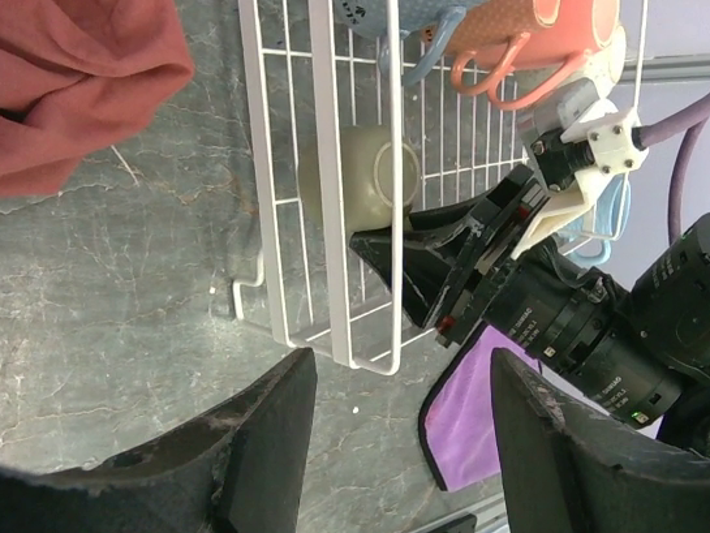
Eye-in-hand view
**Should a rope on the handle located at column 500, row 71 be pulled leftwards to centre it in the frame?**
Yes.

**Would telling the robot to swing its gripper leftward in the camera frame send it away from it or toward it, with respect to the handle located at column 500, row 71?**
Away from it.

